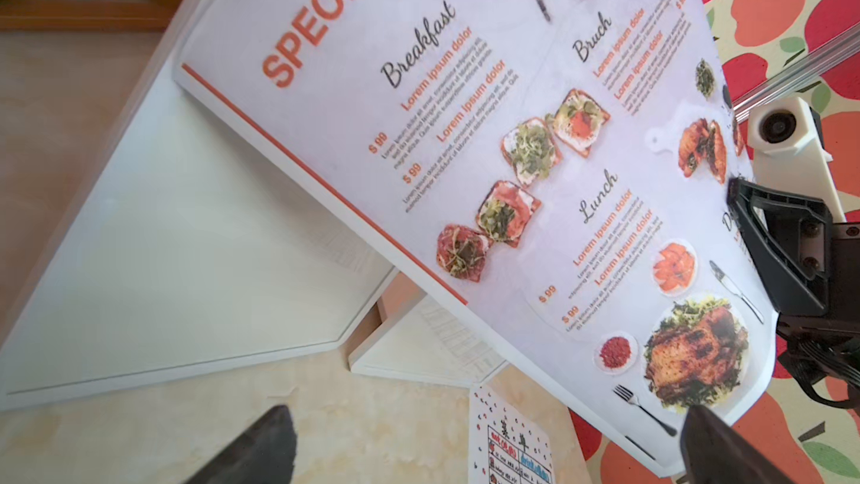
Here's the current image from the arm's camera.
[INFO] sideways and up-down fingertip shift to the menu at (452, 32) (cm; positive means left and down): 1, -7
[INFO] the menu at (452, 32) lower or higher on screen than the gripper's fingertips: higher
